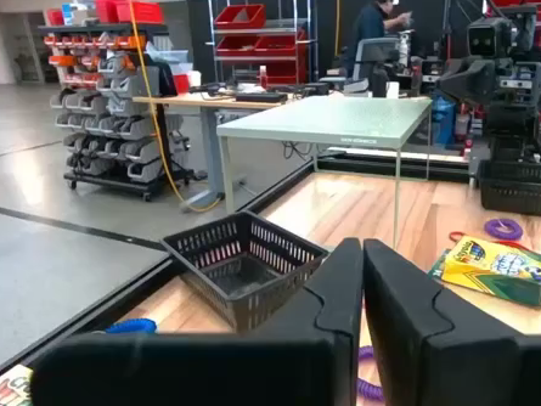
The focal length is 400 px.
> Relative to the claw's center line in the wrist camera, how far up or down is the yellow-green crayon box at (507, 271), in m? Answer in JSON. Positive means down.
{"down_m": 0.159}
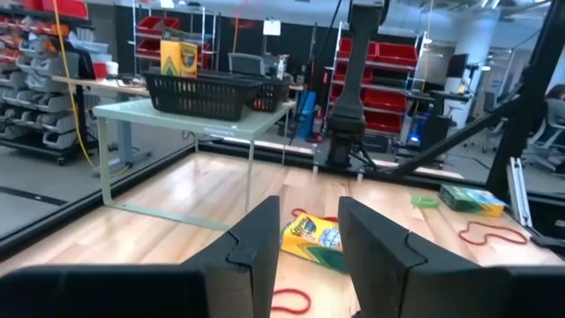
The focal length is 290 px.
> Relative to the claw's center line in the wrist camera, how far up or down is the yellow-green crayon box at (311, 238), in m? Answer in JSON. Count down as positive.
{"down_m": 0.170}
